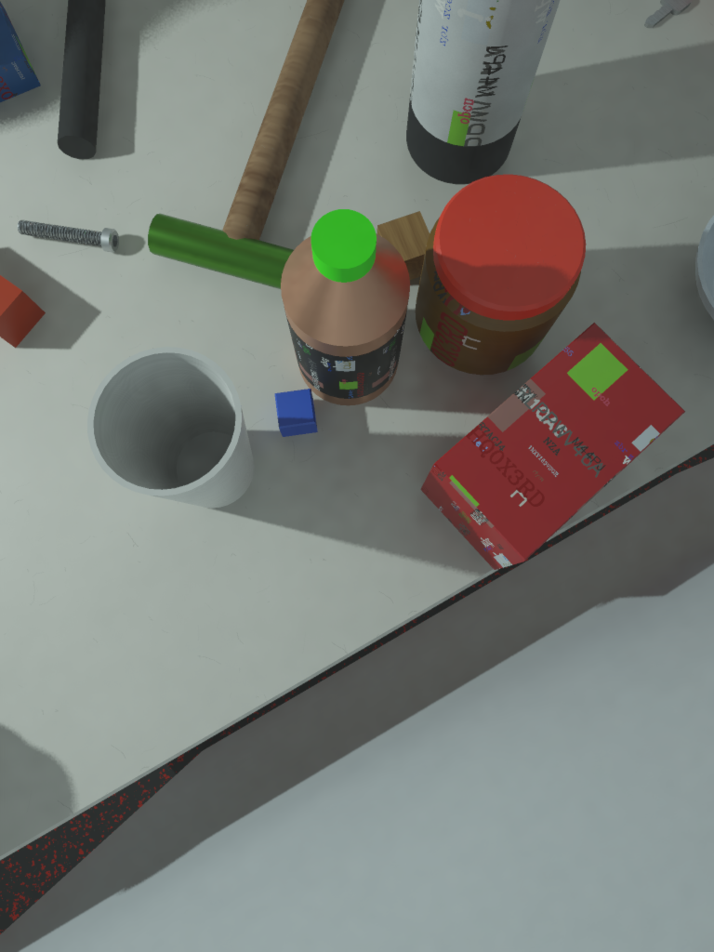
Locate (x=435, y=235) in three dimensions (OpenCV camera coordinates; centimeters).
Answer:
(4.3, -13.1, 36.5)

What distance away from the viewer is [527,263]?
36.0 cm

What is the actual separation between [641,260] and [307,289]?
264 mm

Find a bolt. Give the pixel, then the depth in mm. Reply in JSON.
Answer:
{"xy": [72, 234], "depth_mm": 456}

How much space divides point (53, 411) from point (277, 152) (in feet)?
0.76

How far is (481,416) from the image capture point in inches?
17.45

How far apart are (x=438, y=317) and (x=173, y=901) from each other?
344 mm

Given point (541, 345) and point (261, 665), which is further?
point (541, 345)

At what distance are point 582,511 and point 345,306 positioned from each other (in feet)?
0.69

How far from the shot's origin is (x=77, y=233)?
1.495 feet

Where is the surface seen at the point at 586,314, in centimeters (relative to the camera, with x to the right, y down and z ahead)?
(15.6, -11.0, 45.7)

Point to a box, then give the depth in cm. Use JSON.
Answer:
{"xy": [549, 448], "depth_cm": 35.7}

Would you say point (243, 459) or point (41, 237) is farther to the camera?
point (41, 237)

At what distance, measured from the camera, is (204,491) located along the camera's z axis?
34.0cm

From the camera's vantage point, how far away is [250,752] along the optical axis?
2.558ft

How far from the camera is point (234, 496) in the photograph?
16.38 inches

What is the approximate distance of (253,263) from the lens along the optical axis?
1.438 ft

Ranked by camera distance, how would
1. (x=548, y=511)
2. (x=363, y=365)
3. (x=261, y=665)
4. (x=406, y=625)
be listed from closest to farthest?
(x=548, y=511), (x=363, y=365), (x=261, y=665), (x=406, y=625)

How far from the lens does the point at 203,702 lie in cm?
40.8
